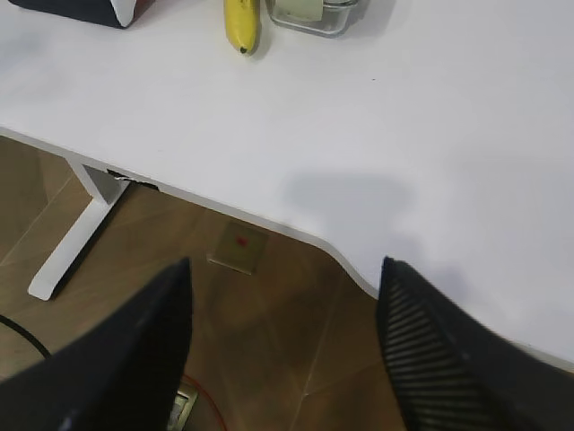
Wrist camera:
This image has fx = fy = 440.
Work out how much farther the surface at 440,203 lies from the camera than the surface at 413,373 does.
~9.8 inches.
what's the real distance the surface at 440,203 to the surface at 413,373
~10.6 inches.
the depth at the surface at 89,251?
~47.3 inches.
